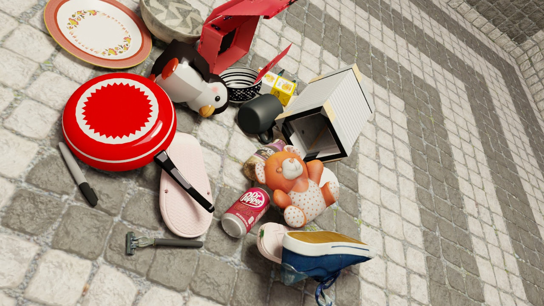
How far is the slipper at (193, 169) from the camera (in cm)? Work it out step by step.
Edges: (186, 133), (186, 237)
Physical size parallel to the image plane ≈ 21.1 cm
Apparent size = 237 - 133 = 104 px
Focal length ≈ 390 px
Depth = focal length · physical size / apparent size = 390 · 21.1 / 104 = 79.1 cm
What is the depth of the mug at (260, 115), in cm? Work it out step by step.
Edges: (276, 97), (260, 141)
Physical size parallel to the image plane ≈ 12.2 cm
Apparent size = √((276 - 260)² + (141 - 97)²) = 47 px
Depth = focal length · physical size / apparent size = 390 · 12.2 / 47 = 101.2 cm
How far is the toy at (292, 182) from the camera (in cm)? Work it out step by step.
Edges: (276, 152), (319, 215)
Physical size parallel to the image plane ≈ 16.8 cm
Apparent size = √((319 - 276)² + (215 - 152)²) = 76 px
Depth = focal length · physical size / apparent size = 390 · 16.8 / 76 = 86.2 cm
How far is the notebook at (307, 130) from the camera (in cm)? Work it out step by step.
Edges: (277, 118), (347, 156)
Physical size parallel to the image plane ≈ 23.2 cm
Apparent size = √((347 - 277)² + (156 - 118)²) = 80 px
Depth = focal length · physical size / apparent size = 390 · 23.2 / 80 = 113.1 cm
